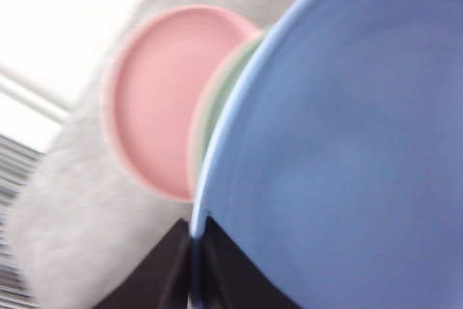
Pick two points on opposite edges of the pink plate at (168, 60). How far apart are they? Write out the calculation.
True size ≈ 17.9 cm
Opposite edges: (134, 176), (202, 5)
Size in the image = √((202 - 134)² + (176 - 5)²) = 184 px
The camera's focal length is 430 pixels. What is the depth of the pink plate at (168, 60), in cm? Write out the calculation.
Distance from the camera = focal length · true size / size in the image = 430 · 17.9 / 184 = 41.8 cm
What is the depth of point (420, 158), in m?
0.172
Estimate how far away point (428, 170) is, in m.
0.174
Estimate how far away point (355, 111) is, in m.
0.160
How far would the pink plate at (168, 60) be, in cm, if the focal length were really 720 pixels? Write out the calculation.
Distance from the camera = focal length · true size / size in the image = 720 · 17.9 / 184 = 70.0 cm
